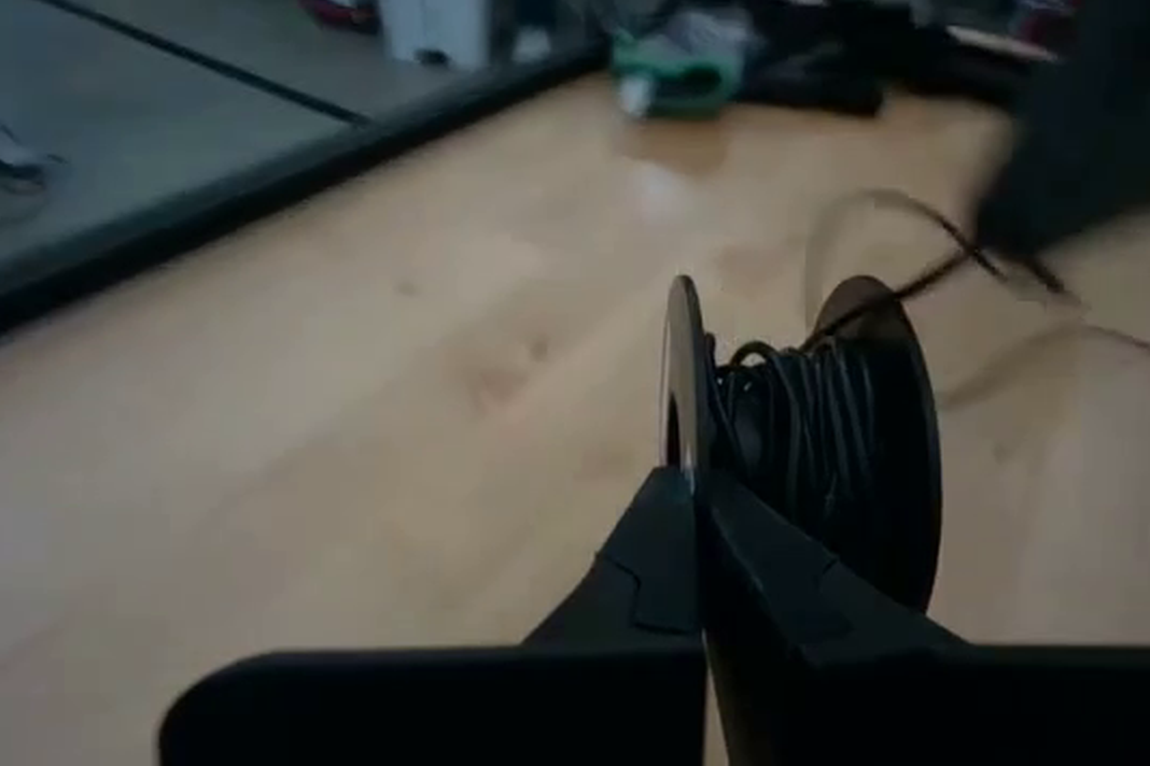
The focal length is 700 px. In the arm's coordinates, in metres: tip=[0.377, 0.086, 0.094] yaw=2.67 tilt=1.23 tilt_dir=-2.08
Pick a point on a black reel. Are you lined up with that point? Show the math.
Black reel: pixel (802, 420)
Going straight down, the gripper lands at: (637, 754)
Gap right in the image ≈ 0.023 m
Gap up in the image ≈ 0.028 m
Image right, in the arm's axes = (cos(yaw), sin(yaw)) = (cos(2.67), sin(2.67)) = (-0.891, 0.454)
Image up, in the arm's axes = (-sin(yaw), cos(yaw)) = (-0.454, -0.891)
Move = gap right × image right + gap up × image up = 0.023 × (-0.891, 0.454) + 0.028 × (-0.454, -0.891) = (-0.033, -0.015) m
New position = tip + move = (0.377, 0.086) + (-0.033, -0.015) = (0.344, 0.071) m
Distance to move = √((-0.033)² + (-0.015)²) = 0.036 m
Lined up (within 0.02 m)? 0.036 ≥ 0.02, so no
